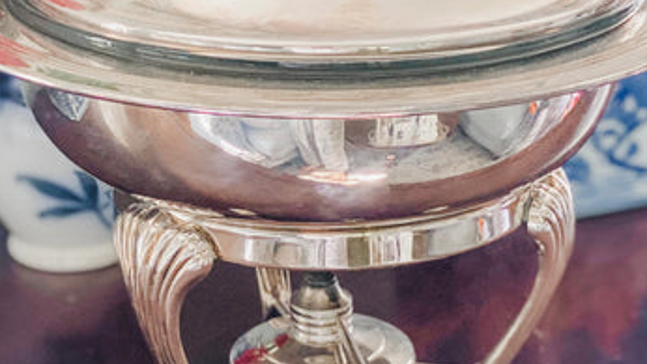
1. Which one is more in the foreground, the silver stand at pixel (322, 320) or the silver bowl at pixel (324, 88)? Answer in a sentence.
The silver bowl is nearer.
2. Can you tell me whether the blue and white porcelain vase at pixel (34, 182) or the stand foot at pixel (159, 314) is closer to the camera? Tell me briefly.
The stand foot, I think.
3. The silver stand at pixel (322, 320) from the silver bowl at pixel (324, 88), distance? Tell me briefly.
approx 0.210 m
